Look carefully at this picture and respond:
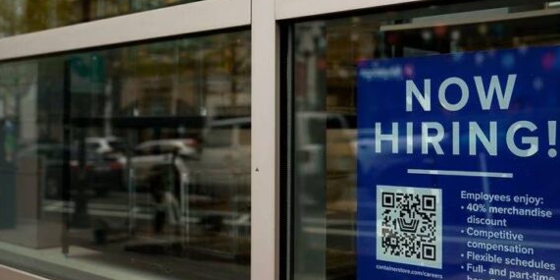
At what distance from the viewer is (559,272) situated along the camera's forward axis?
203cm

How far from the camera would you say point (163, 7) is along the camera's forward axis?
3.13 meters

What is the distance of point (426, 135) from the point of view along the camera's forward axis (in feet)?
7.45

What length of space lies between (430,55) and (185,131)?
22.0 feet

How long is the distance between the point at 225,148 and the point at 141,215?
1268mm

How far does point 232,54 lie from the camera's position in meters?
4.63

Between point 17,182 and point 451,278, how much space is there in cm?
531

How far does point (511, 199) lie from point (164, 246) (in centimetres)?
457

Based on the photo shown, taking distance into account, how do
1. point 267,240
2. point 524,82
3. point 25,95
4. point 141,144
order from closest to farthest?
point 524,82 < point 267,240 < point 25,95 < point 141,144

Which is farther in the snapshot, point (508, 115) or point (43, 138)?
point (43, 138)

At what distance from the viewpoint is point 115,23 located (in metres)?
3.24

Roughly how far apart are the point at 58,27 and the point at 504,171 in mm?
2677

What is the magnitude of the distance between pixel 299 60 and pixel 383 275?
863mm

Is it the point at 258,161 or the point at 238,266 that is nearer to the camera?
the point at 258,161

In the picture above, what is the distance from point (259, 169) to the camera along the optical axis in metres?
2.59

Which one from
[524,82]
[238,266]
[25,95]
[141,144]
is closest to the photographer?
[524,82]

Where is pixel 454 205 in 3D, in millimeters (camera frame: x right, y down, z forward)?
(554, 209, 2194)

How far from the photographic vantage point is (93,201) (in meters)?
7.67

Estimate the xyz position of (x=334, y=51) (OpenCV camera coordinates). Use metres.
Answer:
(0.22, -0.35, 2.73)

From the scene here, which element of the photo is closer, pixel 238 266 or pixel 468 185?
pixel 468 185

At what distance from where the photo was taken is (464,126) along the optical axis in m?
2.19

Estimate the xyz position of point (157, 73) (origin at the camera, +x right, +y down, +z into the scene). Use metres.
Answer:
(-1.22, -0.66, 6.79)

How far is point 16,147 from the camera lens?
6.83 metres
